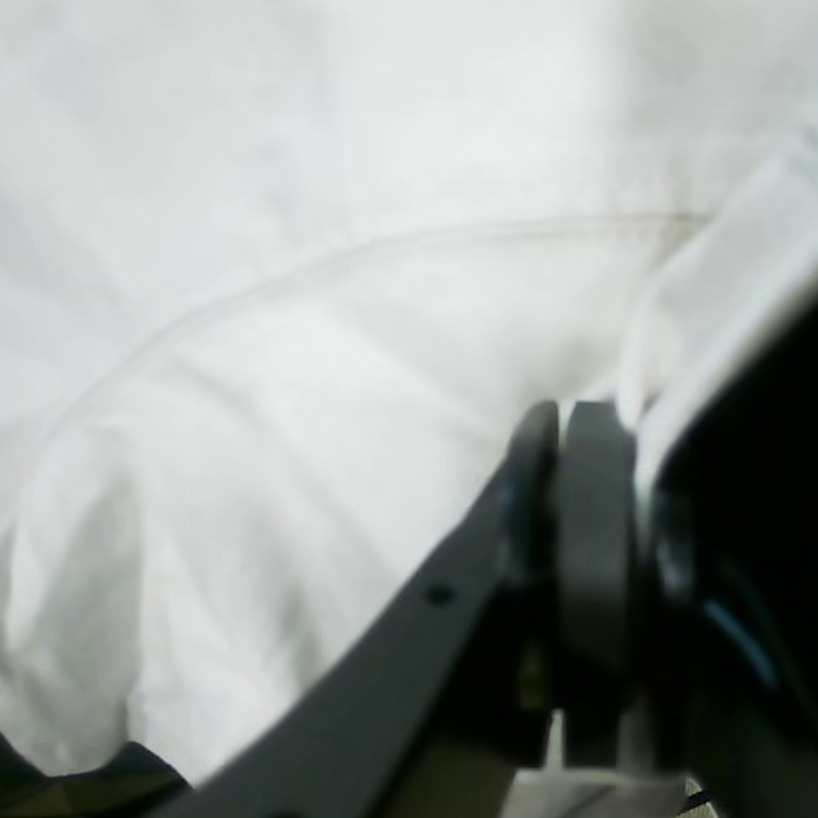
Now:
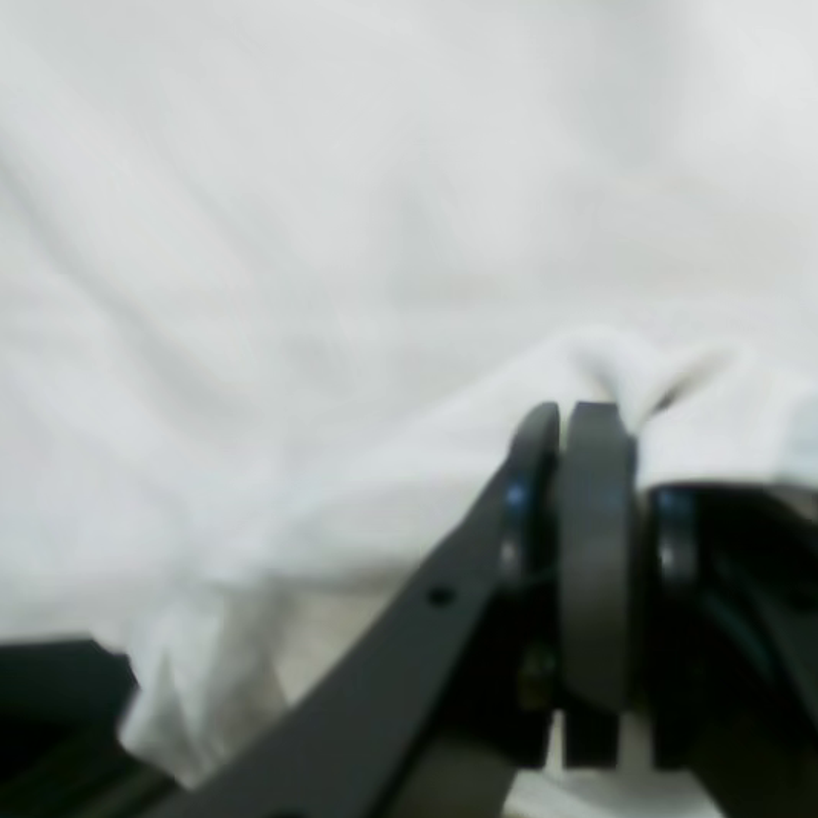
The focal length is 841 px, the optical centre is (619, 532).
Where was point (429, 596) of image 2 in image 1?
on the gripper
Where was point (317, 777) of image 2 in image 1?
on the gripper
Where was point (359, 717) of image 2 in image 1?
on the gripper
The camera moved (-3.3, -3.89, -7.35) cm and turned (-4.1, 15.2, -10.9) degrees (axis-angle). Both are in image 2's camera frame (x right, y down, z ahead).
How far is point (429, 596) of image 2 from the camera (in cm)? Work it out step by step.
Same point in image 1: it moves with the camera, so can't triangulate
Depth ~ 8.6 cm
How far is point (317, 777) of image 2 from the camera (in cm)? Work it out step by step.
Same point in image 1: it moves with the camera, so can't triangulate
Depth ~ 6.3 cm
